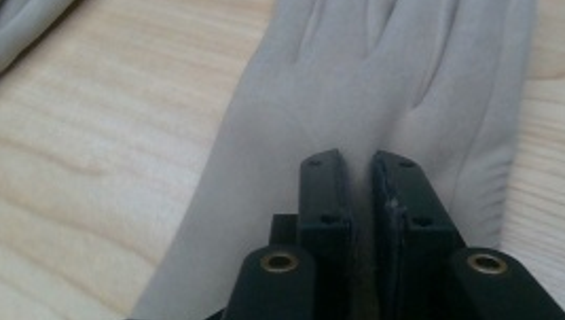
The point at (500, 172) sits 106 mm from the camera.
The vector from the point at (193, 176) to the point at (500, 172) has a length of 77 mm.
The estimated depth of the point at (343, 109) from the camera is 120 mm.
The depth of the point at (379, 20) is 150 mm.
